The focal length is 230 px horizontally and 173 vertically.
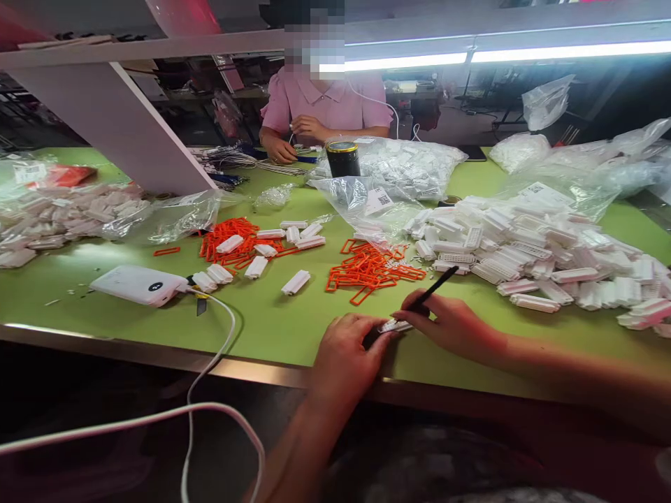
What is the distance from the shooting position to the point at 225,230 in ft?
1.712

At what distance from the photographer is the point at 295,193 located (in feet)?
1.996

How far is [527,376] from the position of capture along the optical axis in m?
0.212

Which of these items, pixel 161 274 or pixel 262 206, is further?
pixel 262 206

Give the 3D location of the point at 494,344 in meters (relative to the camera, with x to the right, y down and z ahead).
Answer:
(0.165, 0.129, 0.218)

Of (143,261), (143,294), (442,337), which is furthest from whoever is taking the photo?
(143,261)

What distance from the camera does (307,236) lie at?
0.470m

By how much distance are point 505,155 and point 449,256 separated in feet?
1.726

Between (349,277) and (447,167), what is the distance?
1.471 feet

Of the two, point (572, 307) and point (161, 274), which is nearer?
point (572, 307)

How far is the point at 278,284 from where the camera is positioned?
405 millimetres

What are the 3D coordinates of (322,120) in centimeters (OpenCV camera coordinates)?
(-4.6, -65.5, 87.1)

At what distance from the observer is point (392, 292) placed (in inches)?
13.98

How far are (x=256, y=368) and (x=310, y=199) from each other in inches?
18.85

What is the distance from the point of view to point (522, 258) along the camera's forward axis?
1.046ft

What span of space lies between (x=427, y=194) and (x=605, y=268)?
351mm

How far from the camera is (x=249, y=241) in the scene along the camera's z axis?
0.497m

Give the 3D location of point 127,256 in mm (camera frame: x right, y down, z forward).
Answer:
(-433, 15, 544)

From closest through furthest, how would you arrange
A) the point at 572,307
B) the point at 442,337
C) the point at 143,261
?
the point at 442,337
the point at 572,307
the point at 143,261

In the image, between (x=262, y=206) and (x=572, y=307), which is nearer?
(x=572, y=307)

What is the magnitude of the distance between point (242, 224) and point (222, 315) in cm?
26.7

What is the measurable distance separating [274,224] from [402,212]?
0.979 feet

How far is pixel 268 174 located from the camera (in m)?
0.740
